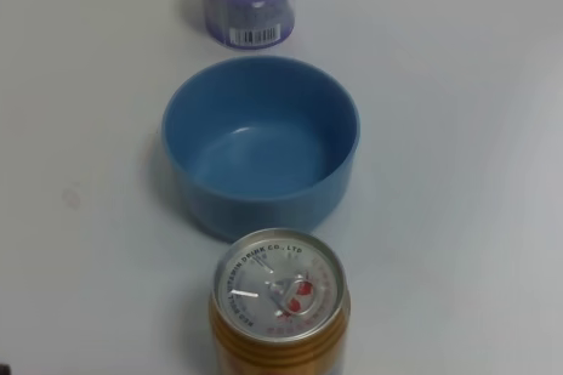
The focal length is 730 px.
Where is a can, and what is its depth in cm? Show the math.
Pixel: (280, 345)
Edge pixels: (209, 317), (345, 336)
Size in pixels = sqrt((345 - 209)^2 + (336 - 317)^2) = 137 px
Actual size ≈ 6.1 cm
Depth = focal length * actual size / size in pixels = 730 * 6.1 / 137 = 32.5 cm
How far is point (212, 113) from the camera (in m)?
0.47
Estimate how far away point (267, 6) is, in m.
0.51
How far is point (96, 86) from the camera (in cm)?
52.2
